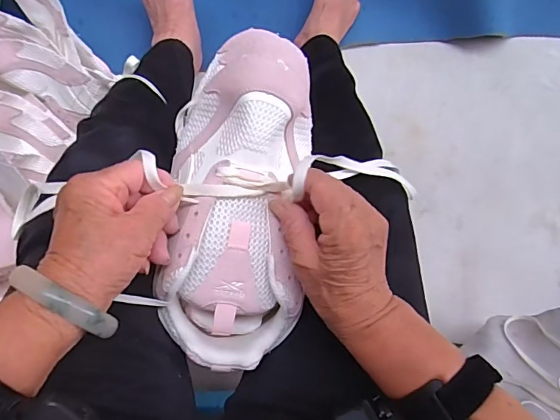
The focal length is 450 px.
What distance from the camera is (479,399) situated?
27.1cm

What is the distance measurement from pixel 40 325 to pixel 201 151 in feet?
0.548

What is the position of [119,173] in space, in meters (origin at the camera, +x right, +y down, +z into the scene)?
(-0.102, -0.023, 0.286)

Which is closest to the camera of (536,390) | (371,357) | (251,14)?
(371,357)

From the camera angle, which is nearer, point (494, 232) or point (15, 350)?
point (15, 350)

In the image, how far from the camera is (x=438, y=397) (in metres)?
0.271

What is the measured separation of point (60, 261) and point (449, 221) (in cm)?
64.3

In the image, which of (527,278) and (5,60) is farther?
(527,278)

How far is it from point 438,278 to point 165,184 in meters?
0.548

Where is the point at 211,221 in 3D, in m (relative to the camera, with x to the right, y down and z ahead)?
(-0.050, 0.008, 0.326)

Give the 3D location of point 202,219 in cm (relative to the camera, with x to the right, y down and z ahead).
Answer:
(-5.6, 0.7, 32.4)

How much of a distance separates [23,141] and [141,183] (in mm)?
347

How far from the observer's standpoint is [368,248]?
293 millimetres

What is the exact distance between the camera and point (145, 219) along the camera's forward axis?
27.8cm

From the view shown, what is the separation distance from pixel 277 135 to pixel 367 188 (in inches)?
4.22

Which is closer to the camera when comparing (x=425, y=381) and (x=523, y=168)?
(x=425, y=381)

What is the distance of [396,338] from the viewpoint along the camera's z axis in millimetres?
290

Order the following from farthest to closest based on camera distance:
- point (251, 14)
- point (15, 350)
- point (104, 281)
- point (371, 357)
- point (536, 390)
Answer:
point (251, 14) → point (536, 390) → point (371, 357) → point (104, 281) → point (15, 350)

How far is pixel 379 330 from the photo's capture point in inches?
11.59

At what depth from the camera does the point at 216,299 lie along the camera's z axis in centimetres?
33.1

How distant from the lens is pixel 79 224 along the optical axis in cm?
26.0

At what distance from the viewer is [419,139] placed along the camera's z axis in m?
0.749

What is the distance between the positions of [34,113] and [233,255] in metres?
0.381
